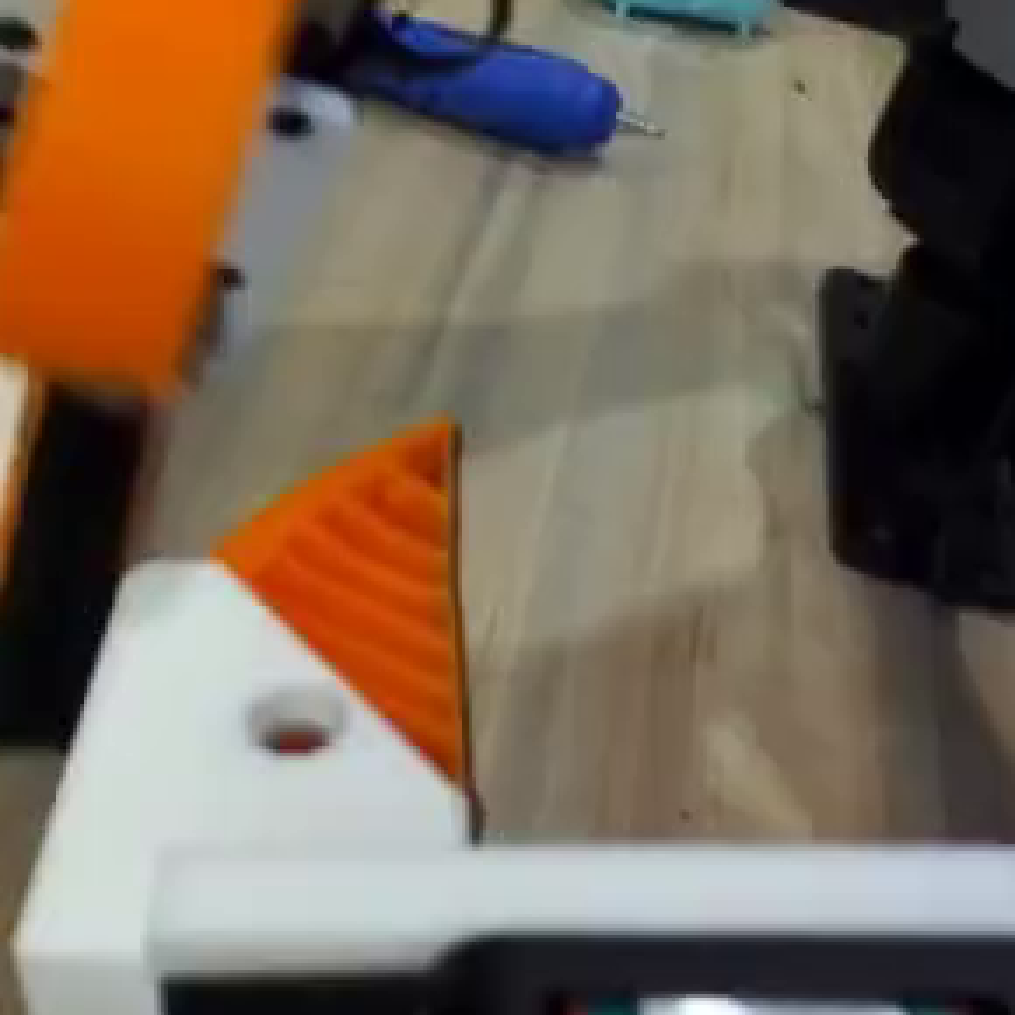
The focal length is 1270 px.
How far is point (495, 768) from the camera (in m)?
0.336
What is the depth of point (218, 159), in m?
0.114
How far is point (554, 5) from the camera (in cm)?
80.9
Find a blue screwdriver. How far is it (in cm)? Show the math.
Position in the image: (526, 96)
Endpoints: (494, 138), (518, 47)
Size in pixels = √((518 - 494)² + (138 - 47)²) = 94 px
Physical size ≈ 4.5 cm
Depth = focal length · physical size / size in pixels = 1270 · 4.5 / 94 = 60.8 cm
